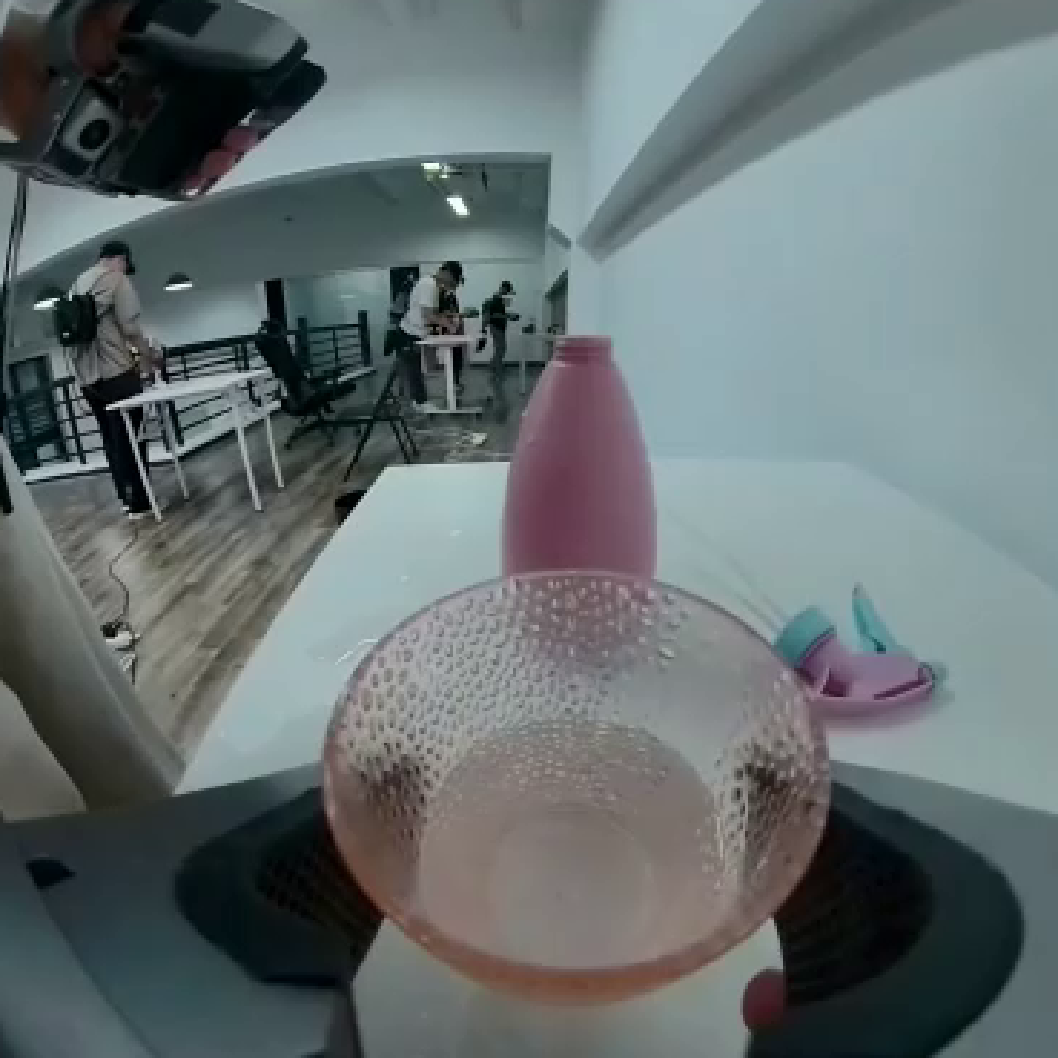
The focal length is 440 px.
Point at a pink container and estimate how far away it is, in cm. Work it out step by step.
Pixel: (577, 500)
Edges: (514, 457), (646, 457)
Size in pixels = 646 − 514 = 132 px
Real size ≈ 6.3 cm
Distance from the camera = focal length × real size / size in pixels = 440 × 6.3 / 132 = 21.0 cm
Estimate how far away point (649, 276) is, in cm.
170.4
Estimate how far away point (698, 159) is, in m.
1.067
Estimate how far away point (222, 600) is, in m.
1.442
